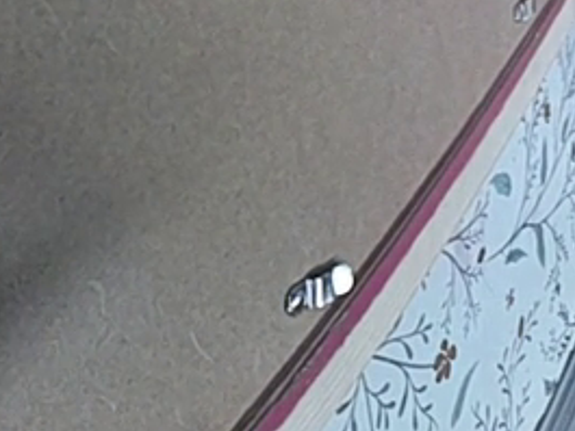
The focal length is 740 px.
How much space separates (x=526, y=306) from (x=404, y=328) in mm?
128

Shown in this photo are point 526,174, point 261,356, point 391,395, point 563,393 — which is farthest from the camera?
point 563,393

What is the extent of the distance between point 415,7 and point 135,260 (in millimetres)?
126

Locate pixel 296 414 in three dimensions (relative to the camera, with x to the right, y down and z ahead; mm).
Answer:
(2, 46, 167)

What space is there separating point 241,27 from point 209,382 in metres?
0.076

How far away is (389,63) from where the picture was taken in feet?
0.665

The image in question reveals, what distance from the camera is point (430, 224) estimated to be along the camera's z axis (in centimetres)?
21.9

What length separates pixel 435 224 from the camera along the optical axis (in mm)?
222

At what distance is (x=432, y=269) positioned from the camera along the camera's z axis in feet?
0.858

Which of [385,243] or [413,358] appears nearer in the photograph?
[385,243]

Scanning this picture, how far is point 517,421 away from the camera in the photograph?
358 mm

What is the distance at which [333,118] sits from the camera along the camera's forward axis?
18.3 cm

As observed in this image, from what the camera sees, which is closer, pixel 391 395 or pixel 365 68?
pixel 365 68

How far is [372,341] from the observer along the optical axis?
0.217 meters

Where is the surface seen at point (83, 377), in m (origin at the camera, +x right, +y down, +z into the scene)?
(-0.036, 0.030, 0.127)

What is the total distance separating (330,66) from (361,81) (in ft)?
0.048

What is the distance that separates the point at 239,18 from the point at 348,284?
75 millimetres

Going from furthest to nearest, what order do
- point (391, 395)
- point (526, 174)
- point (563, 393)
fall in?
point (563, 393)
point (526, 174)
point (391, 395)

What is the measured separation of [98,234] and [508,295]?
243 millimetres

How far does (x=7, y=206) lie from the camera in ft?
0.367

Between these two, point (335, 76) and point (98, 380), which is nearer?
point (98, 380)

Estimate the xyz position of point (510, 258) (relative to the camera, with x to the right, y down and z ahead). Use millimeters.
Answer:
(101, 21, 325)

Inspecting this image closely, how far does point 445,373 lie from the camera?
277mm
